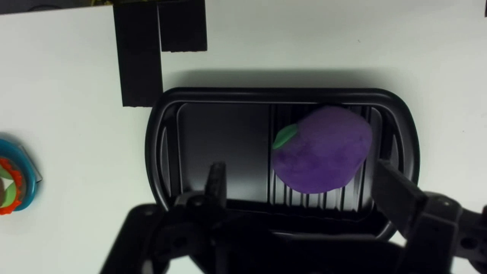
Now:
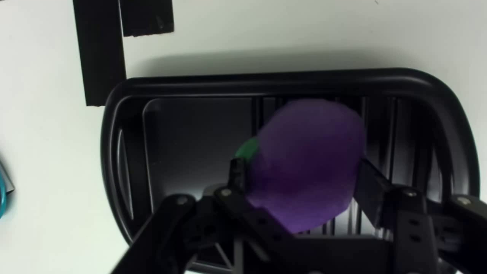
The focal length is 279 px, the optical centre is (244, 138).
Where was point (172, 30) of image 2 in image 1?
[205, 49]
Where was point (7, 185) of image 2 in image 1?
[36, 176]
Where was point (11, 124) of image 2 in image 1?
[42, 121]
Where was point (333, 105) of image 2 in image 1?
[334, 113]
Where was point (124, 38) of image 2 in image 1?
[162, 52]
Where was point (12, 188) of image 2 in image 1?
[40, 178]
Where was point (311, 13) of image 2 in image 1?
[314, 45]
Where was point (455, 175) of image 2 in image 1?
[406, 157]
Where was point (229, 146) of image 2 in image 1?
[249, 139]
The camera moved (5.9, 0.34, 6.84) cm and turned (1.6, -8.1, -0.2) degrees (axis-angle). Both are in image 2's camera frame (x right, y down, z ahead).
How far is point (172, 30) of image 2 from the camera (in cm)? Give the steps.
Same point in image 1: (205, 49)
Lens distortion: small
Corrected for the turn = (205, 49) rotated by (-1.6, 8.1, 0.2) degrees = (245, 58)
Shift in x = 245 - 172 = 73 px
Pixels from centre = 245 - 244 = 1 px
Depth = (focal length · move right - pixels from centre · move ahead) / shift = (279 · 5.9 - 1 · 6.84) / 73 = (1646.1 - 6.84) / 73 = 1639.26 / 73 = 22.5 cm
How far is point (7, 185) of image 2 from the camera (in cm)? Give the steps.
Same point in image 1: (36, 176)
Lens distortion: small
Corrected for the turn = (36, 176) rotated by (-1.6, 8.1, 0.2) degrees = (91, 180)
Shift in x = 91 - 7 = 84 px
Pixels from centre = 91 - 244 = -153 px
Depth = (focal length · move right - pixels from centre · move ahead) / shift = (279 · 5.9 - (-153) · 6.84) / 84 = (1646.1 - (-1046.52)) / 84 = 2692.62 / 84 = 32.1 cm
